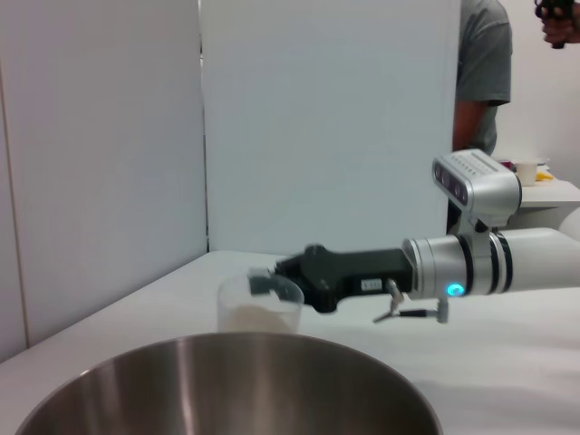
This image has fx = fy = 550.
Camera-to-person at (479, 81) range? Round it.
144 cm
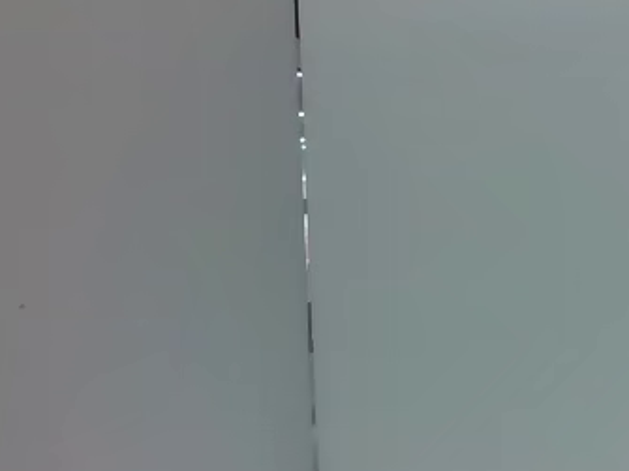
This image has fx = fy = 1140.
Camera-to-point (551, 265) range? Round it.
88 cm
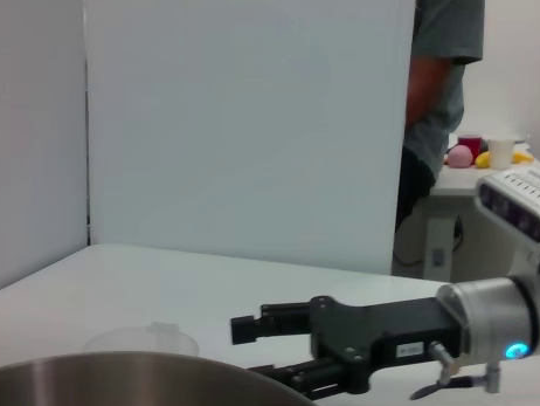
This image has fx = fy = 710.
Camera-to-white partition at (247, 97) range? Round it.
85 cm
